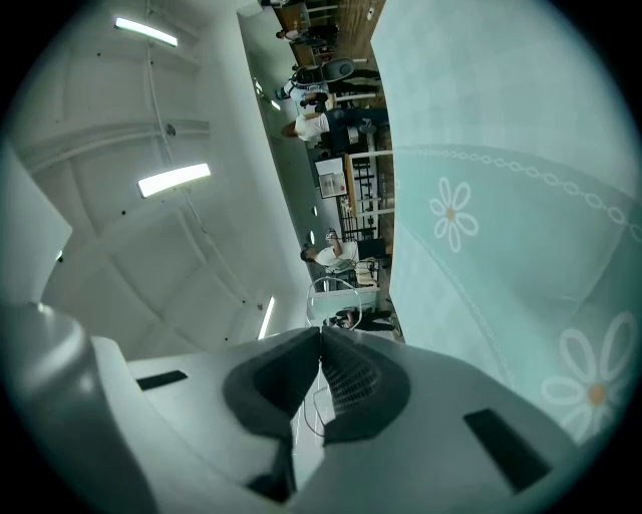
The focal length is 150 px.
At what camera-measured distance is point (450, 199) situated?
23.6 centimetres

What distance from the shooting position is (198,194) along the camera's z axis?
2425 mm

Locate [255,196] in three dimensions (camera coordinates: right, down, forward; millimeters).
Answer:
(-1499, -1366, 3252)

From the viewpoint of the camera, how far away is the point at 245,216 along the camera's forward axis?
11.510 feet

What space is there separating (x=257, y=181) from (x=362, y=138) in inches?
91.56

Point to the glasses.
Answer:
[333, 302]

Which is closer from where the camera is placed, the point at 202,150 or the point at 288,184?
the point at 202,150

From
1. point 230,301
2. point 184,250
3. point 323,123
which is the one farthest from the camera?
point 230,301

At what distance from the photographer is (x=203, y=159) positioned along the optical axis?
2401 mm

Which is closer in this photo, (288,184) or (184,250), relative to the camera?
(184,250)

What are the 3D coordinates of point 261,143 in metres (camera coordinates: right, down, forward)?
(-1.191, -2.286, 2.575)

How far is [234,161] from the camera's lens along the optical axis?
273.2 centimetres

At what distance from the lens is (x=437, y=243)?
1.023 ft

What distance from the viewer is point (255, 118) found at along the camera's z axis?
2.266 m

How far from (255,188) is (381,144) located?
273.9 cm

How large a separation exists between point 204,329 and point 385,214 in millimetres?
4235

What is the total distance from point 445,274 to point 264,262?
14.949 feet

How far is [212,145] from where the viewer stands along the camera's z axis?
244.4cm
